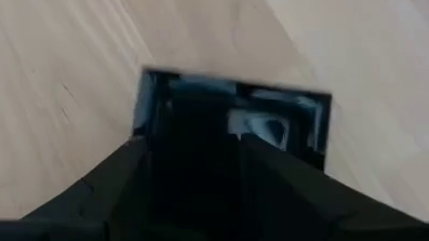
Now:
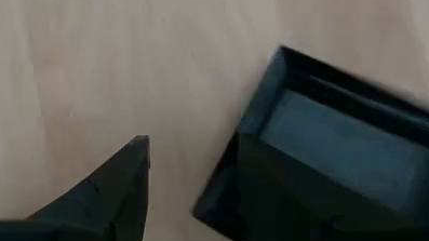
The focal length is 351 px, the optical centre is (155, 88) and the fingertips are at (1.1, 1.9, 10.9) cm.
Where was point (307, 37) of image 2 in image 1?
[175, 47]
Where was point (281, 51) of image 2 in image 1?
[145, 70]
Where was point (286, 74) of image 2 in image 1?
[155, 87]
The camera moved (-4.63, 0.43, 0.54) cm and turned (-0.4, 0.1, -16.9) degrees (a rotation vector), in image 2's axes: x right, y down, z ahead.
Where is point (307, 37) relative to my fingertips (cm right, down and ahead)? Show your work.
Same point in image 1: (175, 47)
Lens distortion: small
Without the rotation = (175, 47) rotated by (0.4, -0.1, 16.9) degrees = (186, 52)
Parallax in x = 186 - 307 = -121 px
Pixels from centre = 186 - 155 = 31 px
Depth = (focal length × move right - pixels from centre × move ahead) / parallax = (351 × (-4.63) - 31 × 0.54) / (-121) = (-1625.13 - 16.74) / (-121) = -1641.87 / (-121) = 13.6 cm
Right of the camera = (x - centre x) × depth / focal length = (307 - 155) × 13.6 / 351 = 5.9 cm
Down from the camera = (y - centre y) × depth / focal length = (37 - 88) × 13.6 / 351 = -2.0 cm
From the fingertips = (right, down, depth) - fingertips = (5.9, -2.0, 13.6) - (1.1, 1.9, 10.9) = (4.8, -3.9, 2.7) cm
Would the fingertips close on that exact spot? no
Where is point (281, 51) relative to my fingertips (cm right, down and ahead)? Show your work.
Same point in image 1: (145, 70)
Lens distortion: small
Without the rotation = (145, 70) rotated by (0.4, -0.1, 16.9) degrees = (150, 65)
Parallax in x = 150 - 281 = -131 px
Pixels from centre = 150 - 155 = -5 px
Depth = (focal length × move right - pixels from centre × move ahead) / parallax = (351 × (-4.63) - (-5) × 0.54) / (-131) = (-1625.13 - (-2.7)) / (-131) = -1622.43 / (-131) = 12.4 cm
Right of the camera = (x - centre x) × depth / focal length = (281 - 155) × 12.4 / 351 = 4.5 cm
Down from the camera = (y - centre y) × depth / focal length = (51 - 88) × 12.4 / 351 = -1.3 cm
From the fingertips = (right, down, depth) - fingertips = (4.5, -1.3, 12.4) - (1.1, 1.9, 10.9) = (3.4, -3.2, 1.5) cm
Would the fingertips close on that exact spot? no
